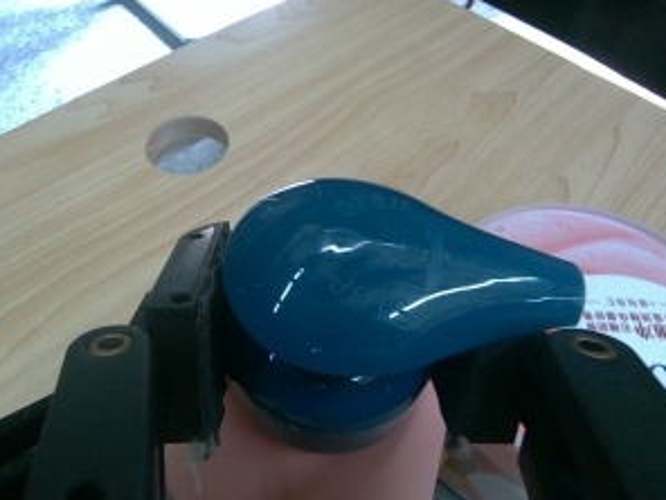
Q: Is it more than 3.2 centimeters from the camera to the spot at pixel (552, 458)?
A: yes
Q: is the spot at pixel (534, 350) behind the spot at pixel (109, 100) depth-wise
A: no
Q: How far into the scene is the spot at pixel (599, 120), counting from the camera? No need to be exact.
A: 33 centimeters
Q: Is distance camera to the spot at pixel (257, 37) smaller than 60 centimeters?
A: yes
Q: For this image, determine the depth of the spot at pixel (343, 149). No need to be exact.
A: 29 centimeters
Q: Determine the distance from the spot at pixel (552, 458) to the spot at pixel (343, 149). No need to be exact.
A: 24 centimeters
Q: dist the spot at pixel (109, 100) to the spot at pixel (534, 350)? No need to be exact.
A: 31 centimeters
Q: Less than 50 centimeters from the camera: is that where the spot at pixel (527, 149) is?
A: yes
